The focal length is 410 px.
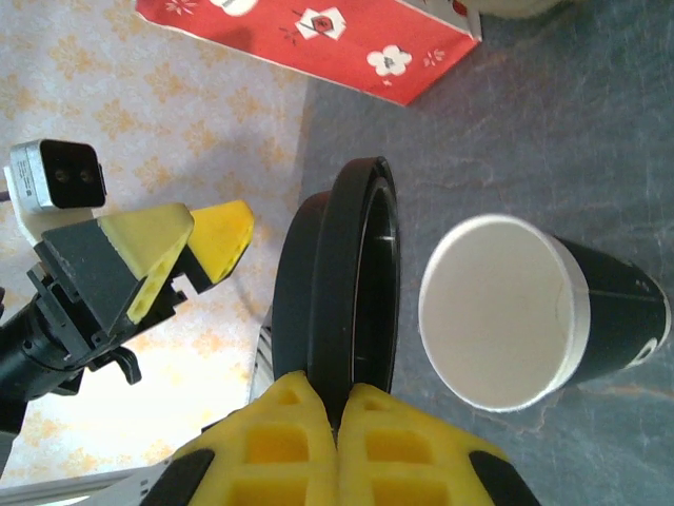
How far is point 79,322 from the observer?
0.214m

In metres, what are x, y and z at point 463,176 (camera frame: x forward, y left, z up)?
(0.358, -0.107, 0.063)

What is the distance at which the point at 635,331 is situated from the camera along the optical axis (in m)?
0.184

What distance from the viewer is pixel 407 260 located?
41.5cm

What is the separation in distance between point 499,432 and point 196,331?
574 mm

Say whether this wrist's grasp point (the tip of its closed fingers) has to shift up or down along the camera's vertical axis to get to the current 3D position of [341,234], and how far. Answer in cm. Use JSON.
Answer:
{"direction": "up", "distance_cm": 3.9}

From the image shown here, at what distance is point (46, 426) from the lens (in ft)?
2.134

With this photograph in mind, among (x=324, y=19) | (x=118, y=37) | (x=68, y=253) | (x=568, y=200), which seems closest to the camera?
(x=68, y=253)

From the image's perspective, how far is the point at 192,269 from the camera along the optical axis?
0.957 feet

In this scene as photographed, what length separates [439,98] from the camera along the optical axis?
0.394 m

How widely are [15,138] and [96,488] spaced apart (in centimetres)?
55.9

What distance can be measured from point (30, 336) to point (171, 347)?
19.22 inches

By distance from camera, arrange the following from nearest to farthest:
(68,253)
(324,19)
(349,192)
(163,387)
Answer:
(349,192)
(68,253)
(324,19)
(163,387)

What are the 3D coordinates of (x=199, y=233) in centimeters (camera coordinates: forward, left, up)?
(28.7, 9.9, 1.1)

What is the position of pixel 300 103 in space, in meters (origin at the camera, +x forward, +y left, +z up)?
(0.742, 0.073, 0.263)

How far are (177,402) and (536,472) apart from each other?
64.8cm

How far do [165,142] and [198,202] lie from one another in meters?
0.107

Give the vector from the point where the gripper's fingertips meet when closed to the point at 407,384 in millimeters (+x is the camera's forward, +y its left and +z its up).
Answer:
(304, -63, -95)

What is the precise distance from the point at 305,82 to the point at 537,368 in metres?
0.689

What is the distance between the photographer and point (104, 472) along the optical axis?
70.7 cm

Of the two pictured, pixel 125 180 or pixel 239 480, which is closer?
pixel 239 480

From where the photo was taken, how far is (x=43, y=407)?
2.111 feet

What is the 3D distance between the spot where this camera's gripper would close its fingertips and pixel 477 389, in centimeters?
11.6

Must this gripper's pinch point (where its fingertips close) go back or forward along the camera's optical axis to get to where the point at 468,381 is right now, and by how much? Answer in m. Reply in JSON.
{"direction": "forward", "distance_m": 0.100}

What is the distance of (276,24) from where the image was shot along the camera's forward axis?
332 millimetres

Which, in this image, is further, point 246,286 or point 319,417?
point 246,286

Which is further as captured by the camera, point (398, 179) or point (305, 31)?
point (398, 179)
